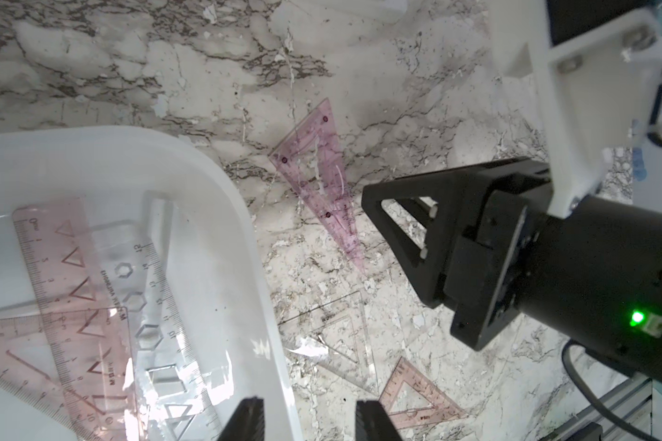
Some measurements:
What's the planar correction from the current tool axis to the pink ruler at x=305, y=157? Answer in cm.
Left by 0.1 cm, up by 3.1 cm
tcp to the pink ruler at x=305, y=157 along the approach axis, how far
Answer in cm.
17.2 cm
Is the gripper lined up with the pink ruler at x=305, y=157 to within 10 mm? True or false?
False
